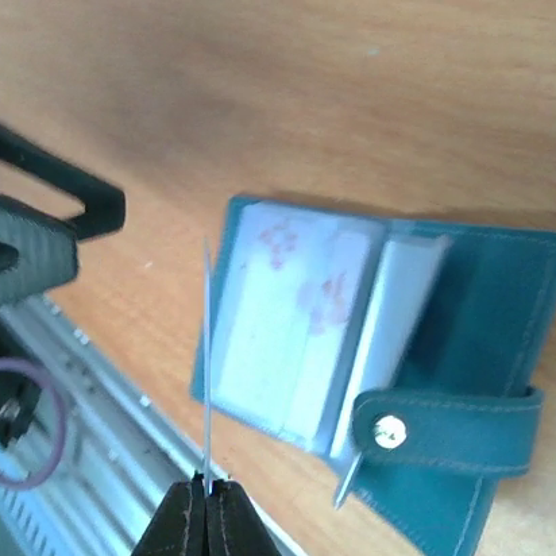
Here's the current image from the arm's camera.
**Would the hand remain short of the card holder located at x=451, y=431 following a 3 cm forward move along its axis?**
yes

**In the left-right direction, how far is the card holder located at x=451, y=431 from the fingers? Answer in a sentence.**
That's 6.5 cm right.

